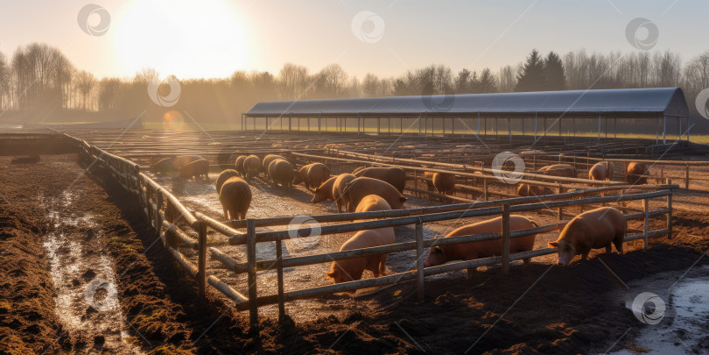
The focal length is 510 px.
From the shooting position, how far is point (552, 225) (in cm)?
738

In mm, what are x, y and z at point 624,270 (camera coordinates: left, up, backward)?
(-3670, -1261, -6969)

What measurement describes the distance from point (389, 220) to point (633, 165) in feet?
53.8

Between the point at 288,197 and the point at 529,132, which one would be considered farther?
the point at 529,132

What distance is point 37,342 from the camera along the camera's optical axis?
4961 millimetres

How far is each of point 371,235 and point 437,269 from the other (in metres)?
1.25

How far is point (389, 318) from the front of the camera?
4996 millimetres

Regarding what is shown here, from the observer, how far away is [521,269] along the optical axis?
22.3 feet

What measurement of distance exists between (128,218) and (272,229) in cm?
336

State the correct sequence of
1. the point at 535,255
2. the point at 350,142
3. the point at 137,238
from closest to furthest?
the point at 535,255, the point at 137,238, the point at 350,142

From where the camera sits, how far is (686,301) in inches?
232

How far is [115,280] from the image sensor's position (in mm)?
7133

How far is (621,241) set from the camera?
25.5 feet

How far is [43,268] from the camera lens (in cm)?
768

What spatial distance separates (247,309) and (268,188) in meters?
13.1

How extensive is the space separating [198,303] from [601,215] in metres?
5.84

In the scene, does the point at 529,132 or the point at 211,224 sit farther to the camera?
the point at 529,132

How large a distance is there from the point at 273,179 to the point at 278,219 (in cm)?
1281

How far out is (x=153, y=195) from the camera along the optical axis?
34.4ft

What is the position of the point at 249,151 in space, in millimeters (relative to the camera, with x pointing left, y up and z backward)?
(4887, 1227, -23953)

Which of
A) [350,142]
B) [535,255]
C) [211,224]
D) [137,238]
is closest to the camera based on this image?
[211,224]

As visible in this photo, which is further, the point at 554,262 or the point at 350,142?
the point at 350,142

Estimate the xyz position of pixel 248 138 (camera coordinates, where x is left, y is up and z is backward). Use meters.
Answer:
(9.15, 3.39, -44.09)
